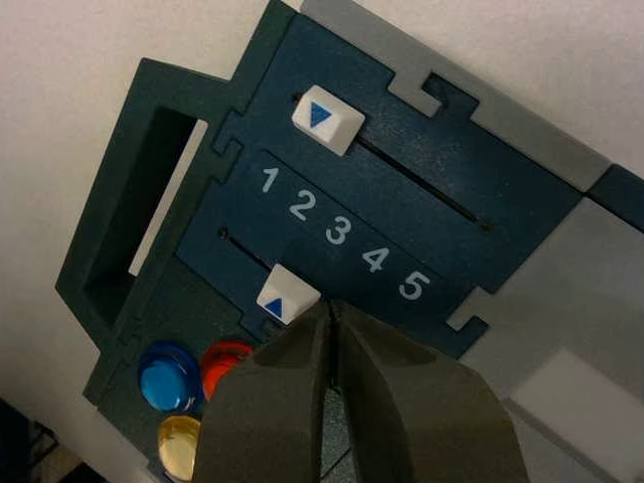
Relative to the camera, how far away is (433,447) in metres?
0.070

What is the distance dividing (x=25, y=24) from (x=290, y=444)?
13.31 inches

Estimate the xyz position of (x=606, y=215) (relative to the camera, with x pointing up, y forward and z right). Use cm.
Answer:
(0.7, 11.9, 7.7)

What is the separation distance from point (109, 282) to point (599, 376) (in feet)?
0.653

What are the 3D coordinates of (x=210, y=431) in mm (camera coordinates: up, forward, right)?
(-31, 70, -18)

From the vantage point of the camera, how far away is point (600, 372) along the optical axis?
12.8 cm

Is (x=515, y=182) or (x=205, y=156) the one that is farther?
(x=205, y=156)

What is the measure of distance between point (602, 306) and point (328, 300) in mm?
82

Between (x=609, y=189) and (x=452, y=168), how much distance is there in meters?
0.041

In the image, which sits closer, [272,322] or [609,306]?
[609,306]

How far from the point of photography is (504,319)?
0.438 feet

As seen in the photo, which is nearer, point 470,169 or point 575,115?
point 470,169

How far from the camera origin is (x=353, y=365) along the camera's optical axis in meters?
0.108

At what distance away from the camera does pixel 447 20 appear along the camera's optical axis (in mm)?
196

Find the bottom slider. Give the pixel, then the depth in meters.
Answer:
(288, 294), 0.146 meters

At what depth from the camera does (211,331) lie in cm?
17.0

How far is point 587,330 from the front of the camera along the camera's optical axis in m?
0.127

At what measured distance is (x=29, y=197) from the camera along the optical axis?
31.1 cm

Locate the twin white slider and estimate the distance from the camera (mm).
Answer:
[328, 120], 122 mm
